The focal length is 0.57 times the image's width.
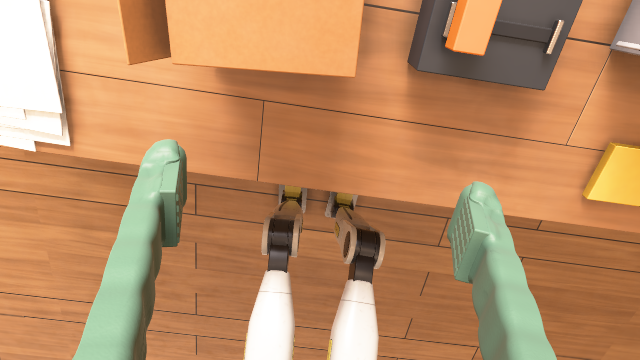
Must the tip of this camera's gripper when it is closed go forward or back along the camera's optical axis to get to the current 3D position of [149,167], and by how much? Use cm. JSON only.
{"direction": "back", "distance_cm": 2.9}

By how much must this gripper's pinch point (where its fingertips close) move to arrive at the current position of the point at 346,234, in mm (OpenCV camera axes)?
(67, 136, 785)

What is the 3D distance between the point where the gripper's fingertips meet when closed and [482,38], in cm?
29.9

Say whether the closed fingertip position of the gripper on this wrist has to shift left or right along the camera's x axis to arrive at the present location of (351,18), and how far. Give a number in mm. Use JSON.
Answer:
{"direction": "right", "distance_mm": 27}

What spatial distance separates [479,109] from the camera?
524 millimetres

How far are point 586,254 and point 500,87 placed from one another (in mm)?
1431

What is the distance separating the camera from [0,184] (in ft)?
4.720

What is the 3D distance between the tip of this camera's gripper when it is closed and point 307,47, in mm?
220

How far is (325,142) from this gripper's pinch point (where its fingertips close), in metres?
0.377

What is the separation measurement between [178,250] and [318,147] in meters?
1.232

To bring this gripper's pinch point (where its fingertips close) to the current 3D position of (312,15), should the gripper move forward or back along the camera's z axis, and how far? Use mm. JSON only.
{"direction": "forward", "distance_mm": 163}

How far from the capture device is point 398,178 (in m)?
0.574

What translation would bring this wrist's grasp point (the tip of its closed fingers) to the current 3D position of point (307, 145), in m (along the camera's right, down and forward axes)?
(-0.020, -0.056, 0.375)

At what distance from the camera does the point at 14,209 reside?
1.490 m

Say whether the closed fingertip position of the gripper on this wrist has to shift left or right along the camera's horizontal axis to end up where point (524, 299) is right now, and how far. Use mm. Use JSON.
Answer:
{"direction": "right", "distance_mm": 59}

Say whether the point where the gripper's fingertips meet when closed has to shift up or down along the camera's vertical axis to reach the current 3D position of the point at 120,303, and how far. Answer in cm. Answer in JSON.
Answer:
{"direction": "down", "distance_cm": 2.4}

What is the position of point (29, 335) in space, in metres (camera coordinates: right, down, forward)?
(-1.421, 0.760, 1.821)

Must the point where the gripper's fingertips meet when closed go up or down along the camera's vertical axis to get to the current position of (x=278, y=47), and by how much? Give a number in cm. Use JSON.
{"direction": "up", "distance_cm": 13.1}

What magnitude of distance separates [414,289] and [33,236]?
5.369 ft

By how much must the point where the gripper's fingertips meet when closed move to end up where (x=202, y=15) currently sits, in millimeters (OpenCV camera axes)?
(-109, -156, 164)
